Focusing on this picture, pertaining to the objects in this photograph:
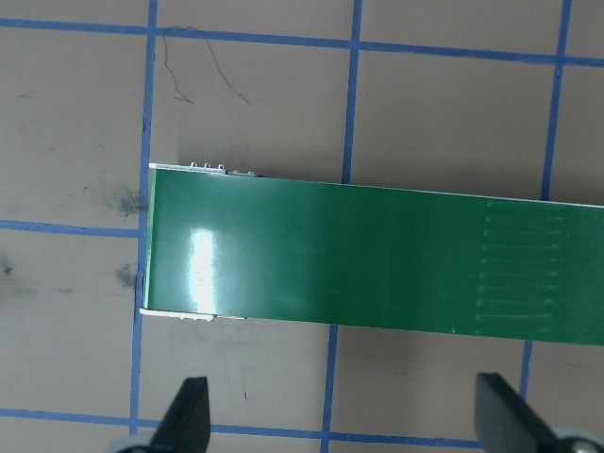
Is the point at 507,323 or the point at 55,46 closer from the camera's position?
the point at 507,323

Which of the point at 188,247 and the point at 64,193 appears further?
the point at 64,193

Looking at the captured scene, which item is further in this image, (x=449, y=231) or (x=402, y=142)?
(x=402, y=142)

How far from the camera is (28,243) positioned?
1.746ft

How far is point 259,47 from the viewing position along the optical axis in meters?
0.518

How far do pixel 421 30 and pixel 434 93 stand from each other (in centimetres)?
7.6

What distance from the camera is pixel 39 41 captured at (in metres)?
0.518

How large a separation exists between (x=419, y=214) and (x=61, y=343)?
18.06 inches

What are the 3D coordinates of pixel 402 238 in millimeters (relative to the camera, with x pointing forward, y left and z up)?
(463, -101, -15)

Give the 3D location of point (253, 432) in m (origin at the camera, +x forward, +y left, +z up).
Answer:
(0.546, 0.068, -0.262)

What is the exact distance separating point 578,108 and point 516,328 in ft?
0.907

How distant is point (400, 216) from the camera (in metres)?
0.462

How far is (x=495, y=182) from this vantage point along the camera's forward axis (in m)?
0.527

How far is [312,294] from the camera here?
0.465 meters

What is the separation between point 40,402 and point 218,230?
0.335m

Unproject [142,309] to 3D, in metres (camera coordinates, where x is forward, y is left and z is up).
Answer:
(0.467, 0.176, -0.091)

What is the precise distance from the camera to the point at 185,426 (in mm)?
116

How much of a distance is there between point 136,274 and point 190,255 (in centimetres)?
11.4

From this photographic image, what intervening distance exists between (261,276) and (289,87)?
0.228 meters

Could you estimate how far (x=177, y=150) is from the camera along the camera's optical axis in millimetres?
525

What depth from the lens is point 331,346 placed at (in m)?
0.539
